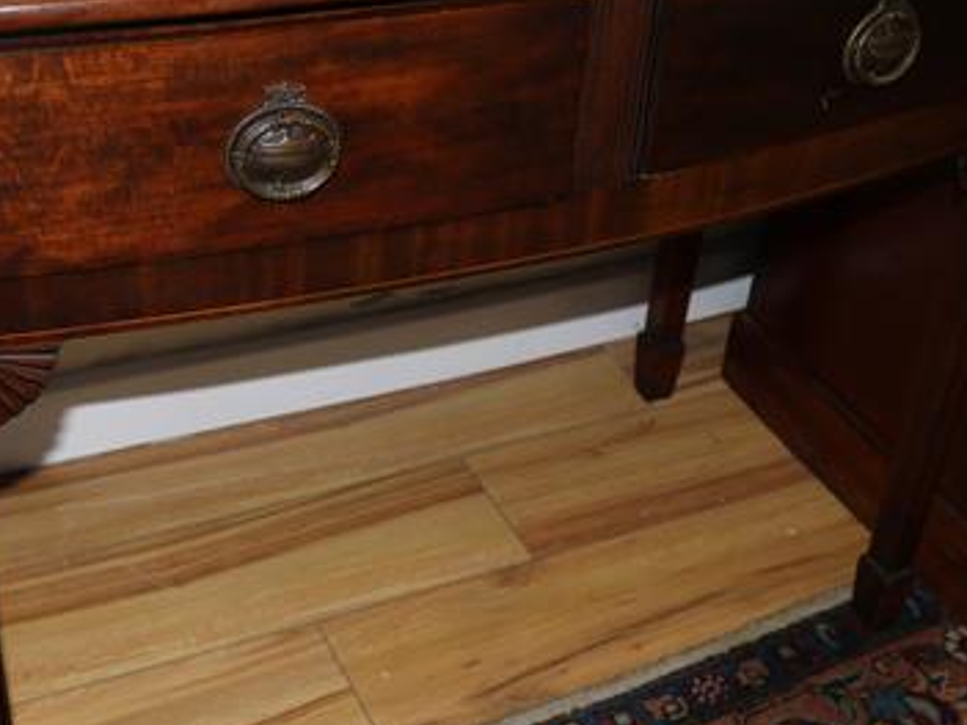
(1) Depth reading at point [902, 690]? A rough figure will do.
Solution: 2.2 m.
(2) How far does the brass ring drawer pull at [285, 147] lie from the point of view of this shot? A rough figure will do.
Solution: 1.5 m.
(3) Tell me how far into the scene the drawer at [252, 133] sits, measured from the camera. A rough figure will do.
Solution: 1.5 m.
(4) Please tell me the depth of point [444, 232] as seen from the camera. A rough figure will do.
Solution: 1.6 m.
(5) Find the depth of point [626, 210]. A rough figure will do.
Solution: 1.7 m.
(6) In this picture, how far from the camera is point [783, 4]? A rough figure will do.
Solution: 1.6 m.
